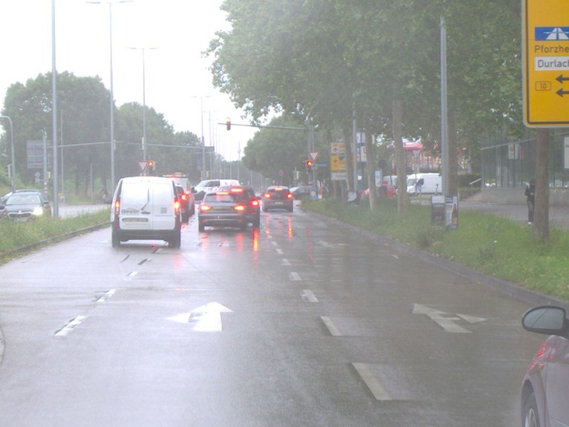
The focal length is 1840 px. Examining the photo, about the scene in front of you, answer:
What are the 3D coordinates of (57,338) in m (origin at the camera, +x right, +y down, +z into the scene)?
(-2.31, 1.26, 18.69)

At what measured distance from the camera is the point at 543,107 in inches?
1260

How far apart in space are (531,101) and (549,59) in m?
0.79

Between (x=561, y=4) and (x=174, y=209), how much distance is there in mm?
16364

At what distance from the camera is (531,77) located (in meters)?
32.1

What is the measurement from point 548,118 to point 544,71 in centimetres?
82

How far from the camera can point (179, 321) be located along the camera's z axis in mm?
20958

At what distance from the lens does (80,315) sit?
2216 centimetres

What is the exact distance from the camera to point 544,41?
32.0 meters

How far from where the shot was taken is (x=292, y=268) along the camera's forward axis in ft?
106

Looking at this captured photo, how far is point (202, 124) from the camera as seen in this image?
3260 centimetres

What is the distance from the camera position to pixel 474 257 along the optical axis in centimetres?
3536

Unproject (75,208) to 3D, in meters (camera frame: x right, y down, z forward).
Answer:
(-6.80, -0.17, 59.83)

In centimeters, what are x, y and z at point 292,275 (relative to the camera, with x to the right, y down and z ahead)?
(14, 109, 3230)

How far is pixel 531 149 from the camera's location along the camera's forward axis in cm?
3221
